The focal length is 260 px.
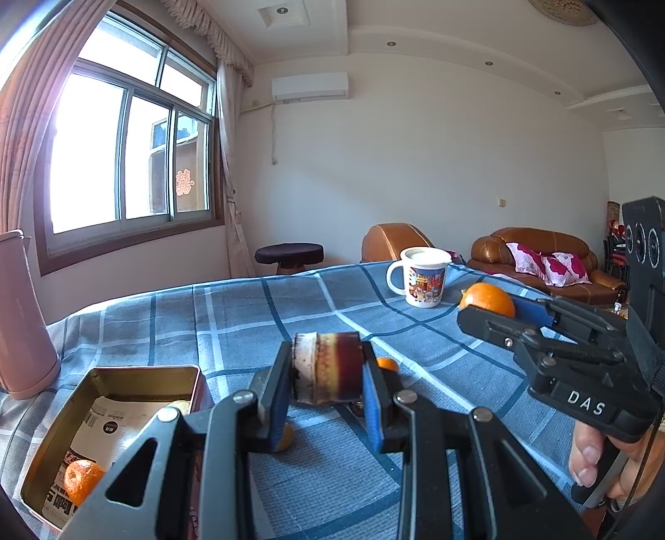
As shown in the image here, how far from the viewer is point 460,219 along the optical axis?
2.374 metres

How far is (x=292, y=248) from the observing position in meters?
2.219

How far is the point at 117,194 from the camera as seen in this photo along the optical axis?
39.77 inches

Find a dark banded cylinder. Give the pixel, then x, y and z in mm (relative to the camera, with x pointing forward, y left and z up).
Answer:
[326, 368], at (99, -1, -34)

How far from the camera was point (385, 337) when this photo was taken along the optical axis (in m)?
0.352

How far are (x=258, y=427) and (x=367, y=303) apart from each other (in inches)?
16.35

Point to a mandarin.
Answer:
(81, 478)

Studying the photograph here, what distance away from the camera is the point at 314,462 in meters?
0.163

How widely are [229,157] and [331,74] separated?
1346 millimetres

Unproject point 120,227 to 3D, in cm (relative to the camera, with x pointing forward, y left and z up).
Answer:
(106.0, 115.3, 32.3)

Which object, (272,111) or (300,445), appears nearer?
(300,445)

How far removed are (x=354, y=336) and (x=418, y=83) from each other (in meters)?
3.040

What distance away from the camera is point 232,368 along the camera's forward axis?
0.281 meters

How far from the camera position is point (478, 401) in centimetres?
20.7

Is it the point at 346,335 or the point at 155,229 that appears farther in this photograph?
the point at 155,229

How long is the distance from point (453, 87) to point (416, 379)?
10.361 ft

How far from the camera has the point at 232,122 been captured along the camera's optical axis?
1.909m

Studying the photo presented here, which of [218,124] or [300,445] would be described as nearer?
[300,445]

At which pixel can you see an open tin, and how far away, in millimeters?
(125,374), 195 millimeters

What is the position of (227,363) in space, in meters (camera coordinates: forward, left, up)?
(0.291, 0.121, -0.099)
